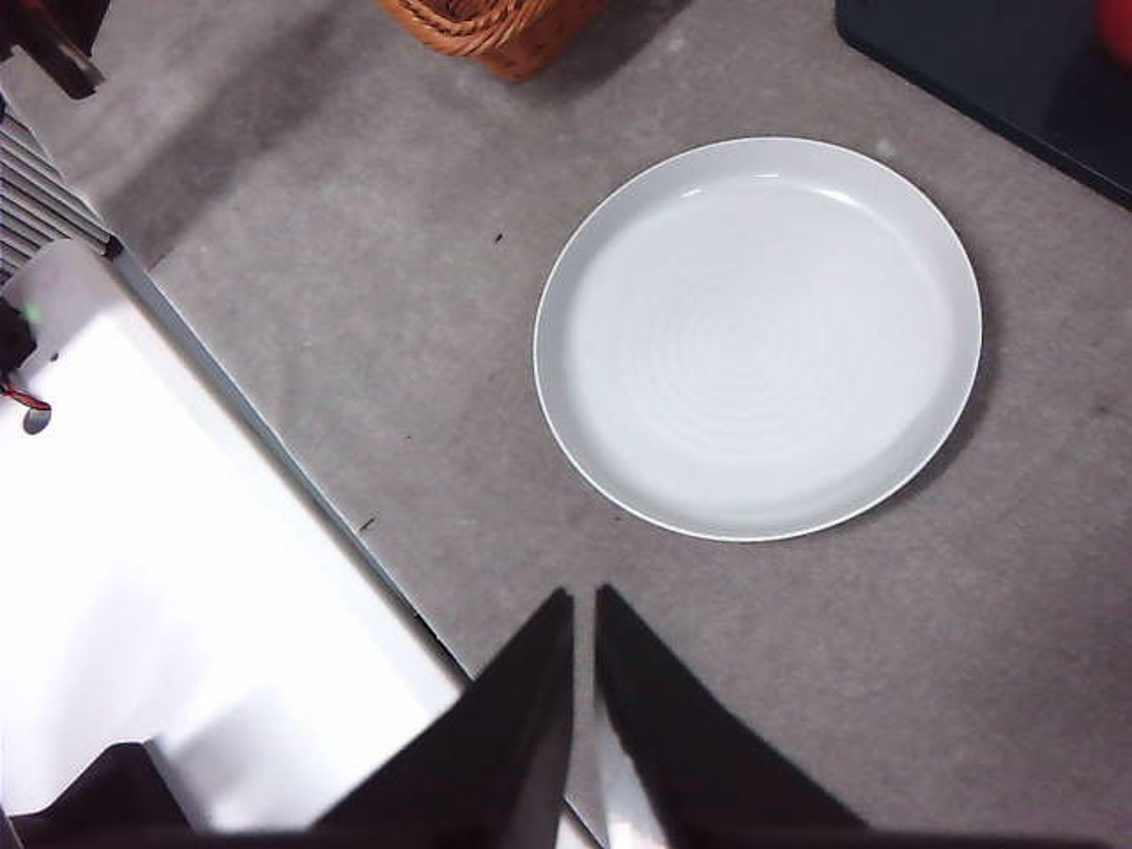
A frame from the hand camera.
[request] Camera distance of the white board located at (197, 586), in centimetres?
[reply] 38.9 cm
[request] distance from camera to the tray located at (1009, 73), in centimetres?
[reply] 35.6 cm
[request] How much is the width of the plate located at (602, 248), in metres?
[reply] 0.185 m
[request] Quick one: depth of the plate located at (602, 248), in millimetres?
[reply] 379 mm
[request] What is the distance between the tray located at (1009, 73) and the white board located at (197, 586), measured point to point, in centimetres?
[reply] 44.5 cm
